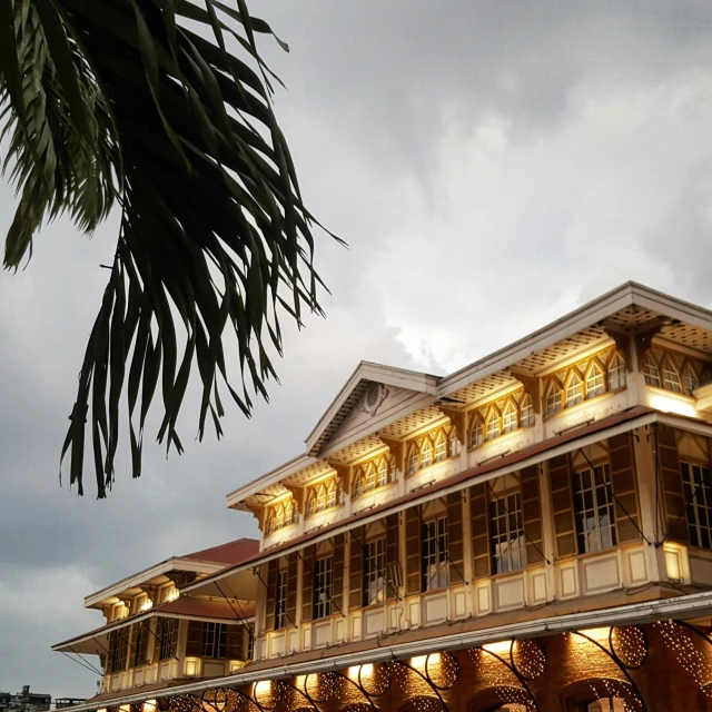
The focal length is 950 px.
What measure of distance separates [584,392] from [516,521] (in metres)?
2.42

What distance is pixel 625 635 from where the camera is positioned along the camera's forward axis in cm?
1248

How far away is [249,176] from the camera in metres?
3.08

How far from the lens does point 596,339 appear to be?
14602mm

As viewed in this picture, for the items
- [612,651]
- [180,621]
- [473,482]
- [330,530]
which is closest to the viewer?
[612,651]

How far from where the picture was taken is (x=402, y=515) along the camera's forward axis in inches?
729

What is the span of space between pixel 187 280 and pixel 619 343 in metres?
11.9

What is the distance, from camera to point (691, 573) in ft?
42.0

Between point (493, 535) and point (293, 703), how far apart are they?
691cm

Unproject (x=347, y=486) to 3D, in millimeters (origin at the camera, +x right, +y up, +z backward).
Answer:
(-184, -2885, -20922)

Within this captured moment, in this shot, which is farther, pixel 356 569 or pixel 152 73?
pixel 356 569

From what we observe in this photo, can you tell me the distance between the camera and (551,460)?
49.5ft

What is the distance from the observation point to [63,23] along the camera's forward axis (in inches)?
107

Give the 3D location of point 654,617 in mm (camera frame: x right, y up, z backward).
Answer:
(3494, -3064, -11086)

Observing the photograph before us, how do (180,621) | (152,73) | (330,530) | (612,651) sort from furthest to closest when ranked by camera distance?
(180,621), (330,530), (612,651), (152,73)

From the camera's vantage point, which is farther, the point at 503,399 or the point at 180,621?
the point at 180,621

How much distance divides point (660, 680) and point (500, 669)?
10.5 ft

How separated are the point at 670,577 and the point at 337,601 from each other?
8.83m

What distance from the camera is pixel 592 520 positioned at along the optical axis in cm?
1409

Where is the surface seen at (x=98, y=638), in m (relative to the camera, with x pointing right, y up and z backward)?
(-8.82, -9.66, -32.47)

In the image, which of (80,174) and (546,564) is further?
(546,564)

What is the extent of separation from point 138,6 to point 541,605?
42.0ft

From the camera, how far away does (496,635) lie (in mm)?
13141
